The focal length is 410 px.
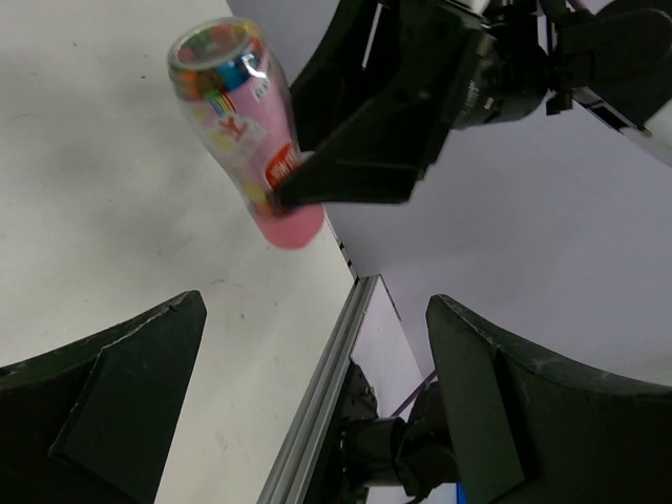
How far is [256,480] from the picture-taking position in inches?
11.95

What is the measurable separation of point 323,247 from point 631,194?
381mm

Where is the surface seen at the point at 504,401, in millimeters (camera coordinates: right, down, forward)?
(36, 30, 84)

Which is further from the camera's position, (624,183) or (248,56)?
(624,183)

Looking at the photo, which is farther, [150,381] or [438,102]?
[438,102]

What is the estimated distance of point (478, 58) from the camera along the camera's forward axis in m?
0.188

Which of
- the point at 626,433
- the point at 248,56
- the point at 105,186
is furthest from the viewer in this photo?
the point at 105,186

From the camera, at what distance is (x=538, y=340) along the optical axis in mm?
633

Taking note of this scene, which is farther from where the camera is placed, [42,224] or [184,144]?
[184,144]

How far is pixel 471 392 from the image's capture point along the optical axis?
0.104 m

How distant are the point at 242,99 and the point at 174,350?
103mm

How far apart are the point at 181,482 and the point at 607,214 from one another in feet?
1.806

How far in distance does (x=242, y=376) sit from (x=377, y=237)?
34.8 centimetres

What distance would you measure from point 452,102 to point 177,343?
16.4cm

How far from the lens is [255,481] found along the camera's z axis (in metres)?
0.304

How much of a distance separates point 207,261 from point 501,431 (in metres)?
0.265

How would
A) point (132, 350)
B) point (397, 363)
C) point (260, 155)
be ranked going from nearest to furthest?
point (132, 350) → point (260, 155) → point (397, 363)

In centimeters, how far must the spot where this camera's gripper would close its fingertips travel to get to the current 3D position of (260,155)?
8.0

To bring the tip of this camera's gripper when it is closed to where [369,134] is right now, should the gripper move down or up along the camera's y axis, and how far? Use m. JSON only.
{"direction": "up", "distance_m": 0.077}

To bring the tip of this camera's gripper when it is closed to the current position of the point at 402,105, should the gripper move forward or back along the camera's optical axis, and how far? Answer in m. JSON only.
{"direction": "forward", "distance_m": 0.047}

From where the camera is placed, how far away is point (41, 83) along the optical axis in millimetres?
230

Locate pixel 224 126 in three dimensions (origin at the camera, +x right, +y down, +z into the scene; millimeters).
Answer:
(-45, -56, 177)

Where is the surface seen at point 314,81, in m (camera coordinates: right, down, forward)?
(-0.008, -0.098, 0.231)

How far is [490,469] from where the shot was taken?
9.2cm

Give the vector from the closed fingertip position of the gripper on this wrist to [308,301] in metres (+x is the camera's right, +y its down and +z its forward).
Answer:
(-0.016, 0.032, 0.290)

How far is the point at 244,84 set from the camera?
0.541ft

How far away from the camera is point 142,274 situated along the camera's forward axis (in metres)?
0.259
